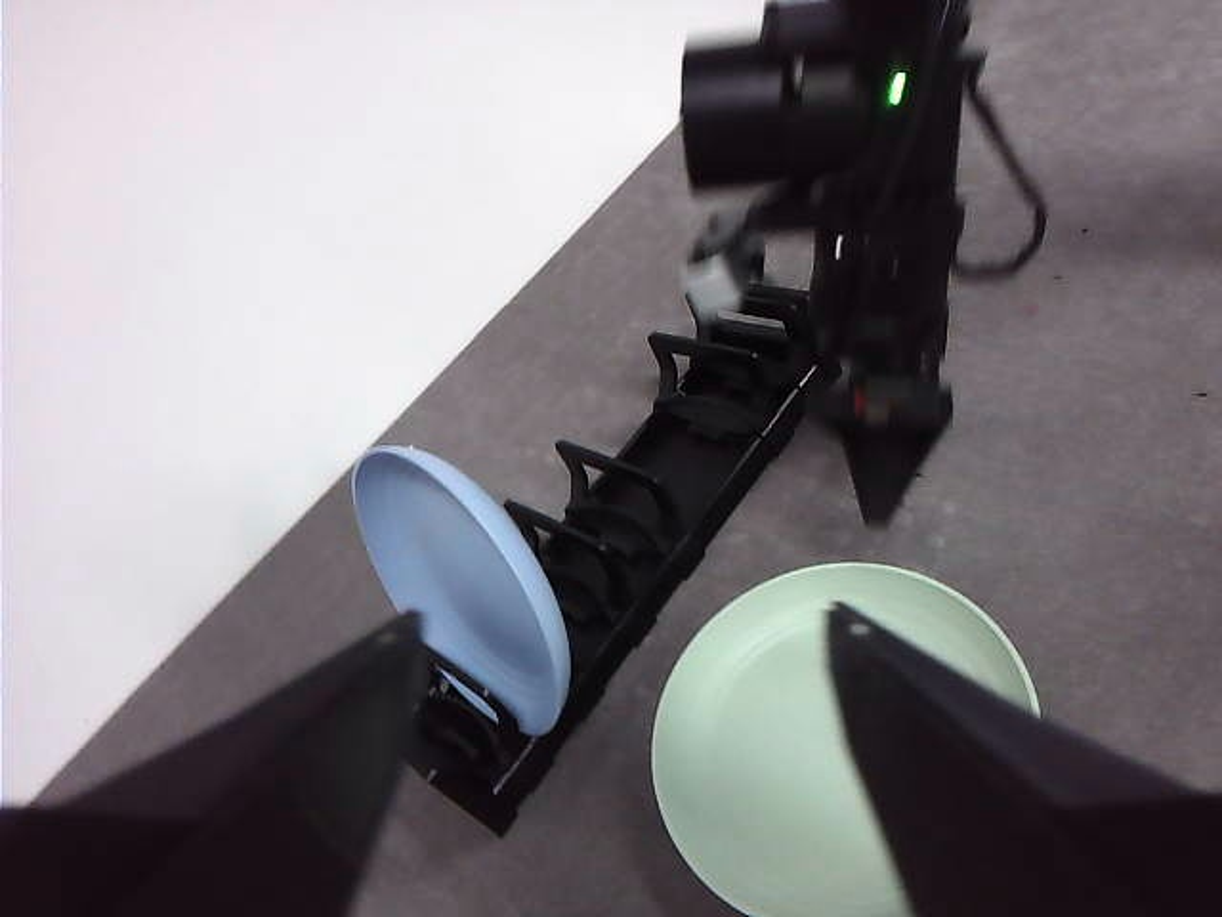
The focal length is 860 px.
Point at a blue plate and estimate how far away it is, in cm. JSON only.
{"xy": [451, 558], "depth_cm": 55.6}
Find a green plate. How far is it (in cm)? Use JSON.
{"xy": [760, 793], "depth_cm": 46.8}
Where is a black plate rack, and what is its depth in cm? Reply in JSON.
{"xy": [646, 507], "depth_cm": 61.3}
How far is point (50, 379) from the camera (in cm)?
66.7
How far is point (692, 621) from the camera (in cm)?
56.3
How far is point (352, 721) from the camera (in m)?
0.103
